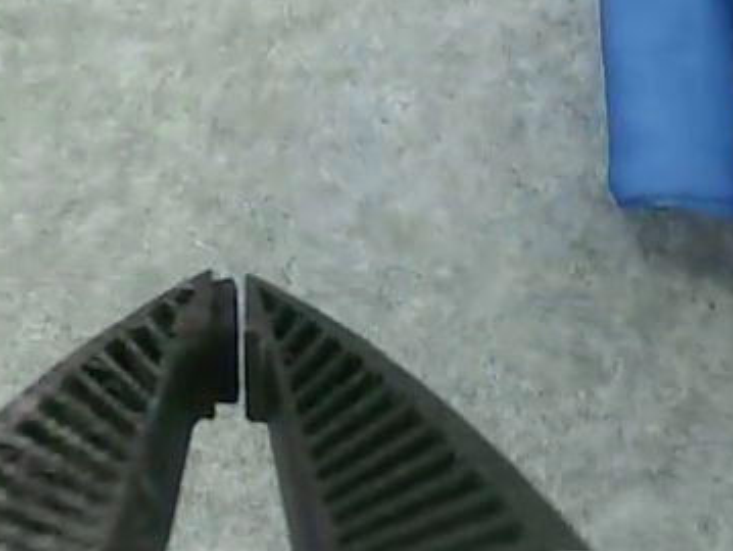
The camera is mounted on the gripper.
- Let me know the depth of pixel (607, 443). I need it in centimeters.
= 23.6
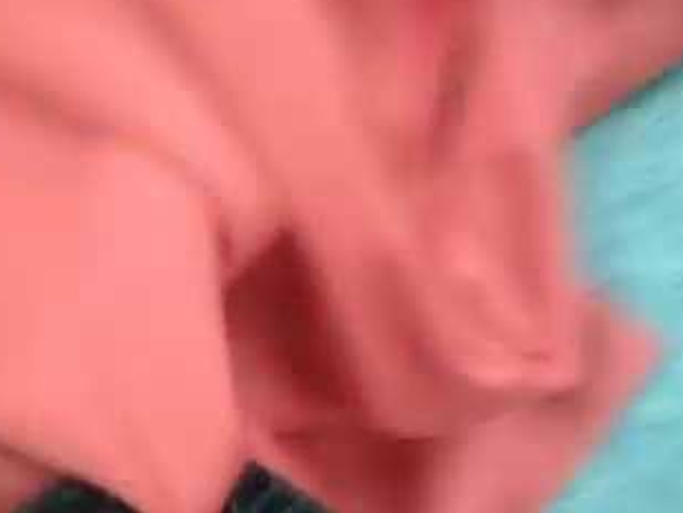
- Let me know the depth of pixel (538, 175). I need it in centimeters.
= 16.4
